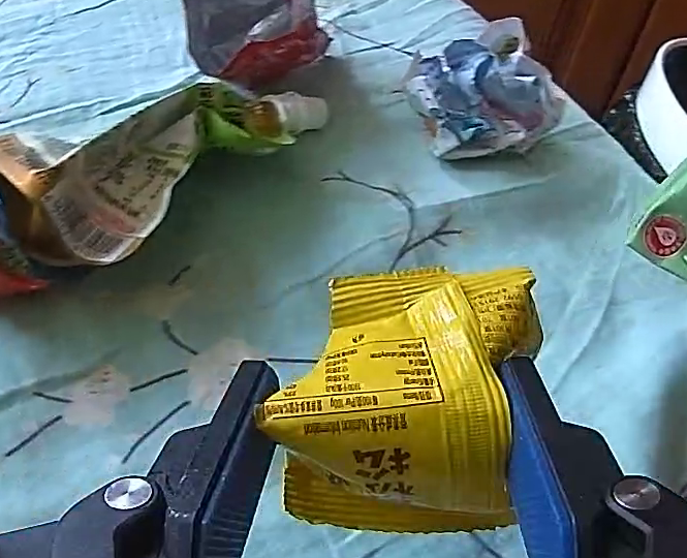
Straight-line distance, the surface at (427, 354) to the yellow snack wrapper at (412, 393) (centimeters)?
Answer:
about 1.0 centimeters
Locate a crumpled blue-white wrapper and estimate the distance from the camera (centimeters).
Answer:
(485, 103), 26.2 centimeters
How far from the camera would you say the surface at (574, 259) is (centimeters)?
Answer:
about 24.9 centimeters
